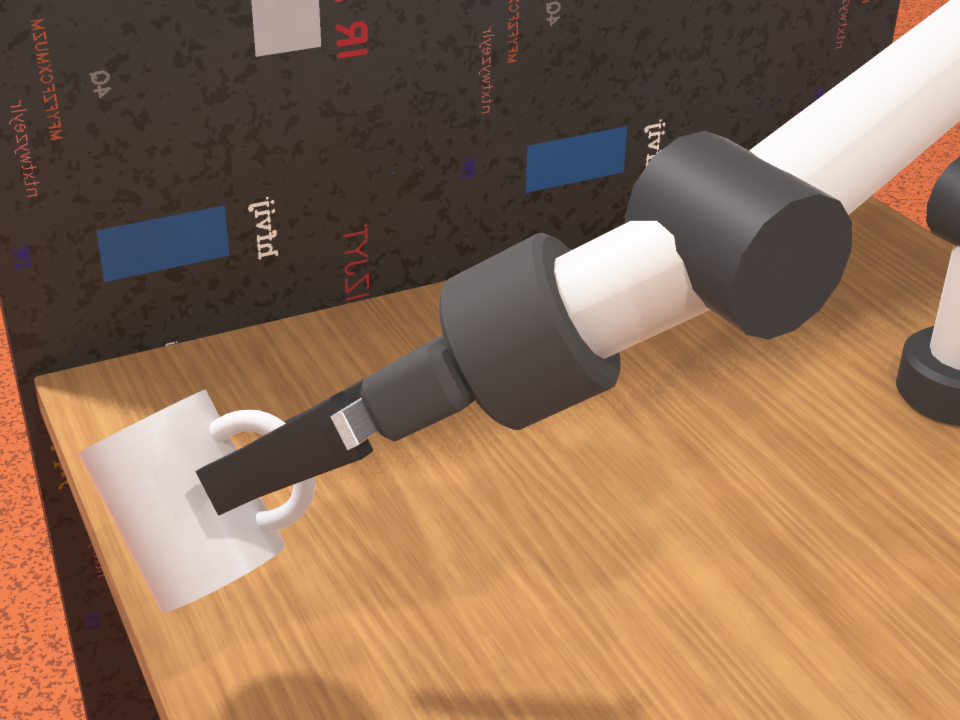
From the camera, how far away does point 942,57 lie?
0.59 meters

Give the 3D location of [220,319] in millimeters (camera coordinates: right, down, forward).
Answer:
(-186, -29, 972)

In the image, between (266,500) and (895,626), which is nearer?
(895,626)

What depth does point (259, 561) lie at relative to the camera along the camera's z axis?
61.9cm

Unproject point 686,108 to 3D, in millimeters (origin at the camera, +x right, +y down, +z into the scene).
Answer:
(162, -198, 1068)

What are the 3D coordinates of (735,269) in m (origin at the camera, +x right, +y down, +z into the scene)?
(0.094, -0.033, 0.499)

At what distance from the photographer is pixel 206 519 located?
610 mm

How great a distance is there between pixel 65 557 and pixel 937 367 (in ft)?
2.10

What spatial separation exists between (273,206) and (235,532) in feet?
1.25

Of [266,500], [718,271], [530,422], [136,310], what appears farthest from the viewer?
[136,310]

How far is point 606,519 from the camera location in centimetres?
81.2

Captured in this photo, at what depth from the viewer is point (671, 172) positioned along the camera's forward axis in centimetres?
53.1

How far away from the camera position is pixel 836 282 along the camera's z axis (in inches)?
21.02

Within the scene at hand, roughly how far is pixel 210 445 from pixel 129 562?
0.616 ft

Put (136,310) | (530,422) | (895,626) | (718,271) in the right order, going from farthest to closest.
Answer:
(136,310), (895,626), (530,422), (718,271)

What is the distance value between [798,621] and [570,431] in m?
0.21

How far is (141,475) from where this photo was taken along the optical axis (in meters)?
0.61

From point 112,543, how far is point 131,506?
190 millimetres

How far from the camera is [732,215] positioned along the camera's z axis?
0.50 m

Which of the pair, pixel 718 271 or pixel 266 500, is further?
pixel 266 500

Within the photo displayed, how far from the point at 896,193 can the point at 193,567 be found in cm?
255.0

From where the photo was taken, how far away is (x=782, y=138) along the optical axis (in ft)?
1.79
